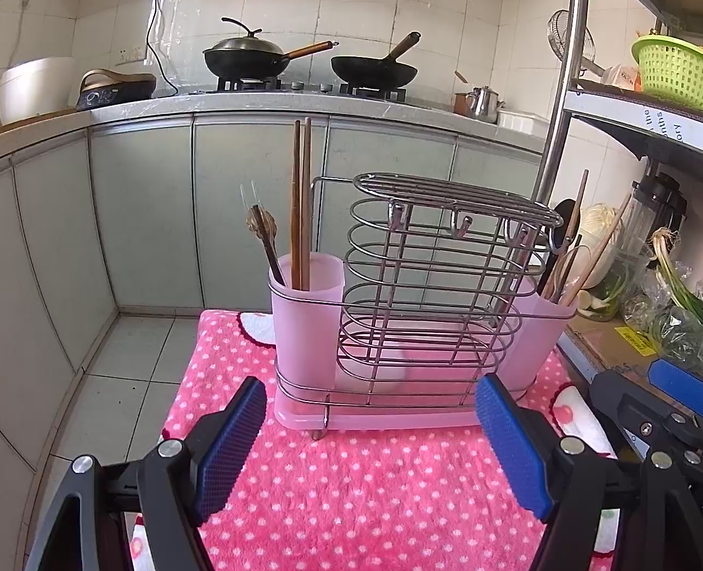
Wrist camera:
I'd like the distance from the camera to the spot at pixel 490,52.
The spot at pixel 490,52 sits about 1.249 m away.
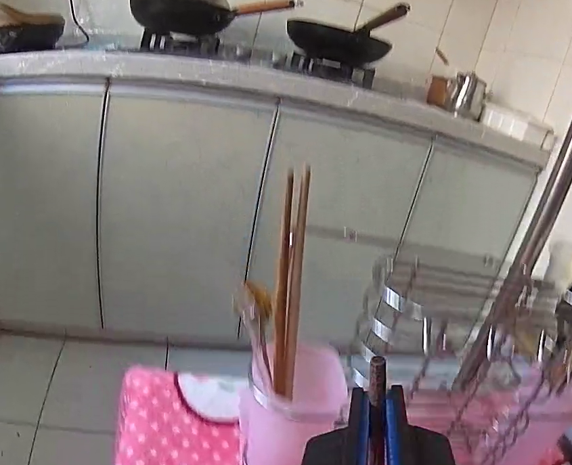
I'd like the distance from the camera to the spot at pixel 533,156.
The spot at pixel 533,156 sits about 1.042 m away.
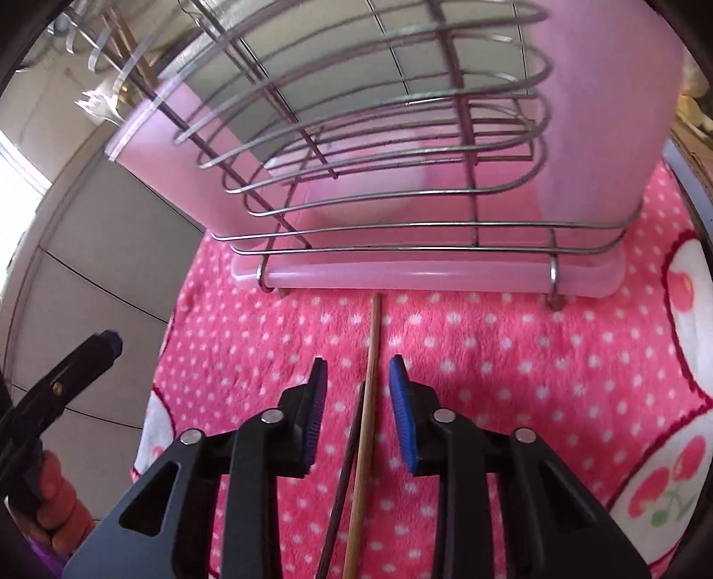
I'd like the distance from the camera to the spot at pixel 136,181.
The spot at pixel 136,181 sits about 0.607 m away.
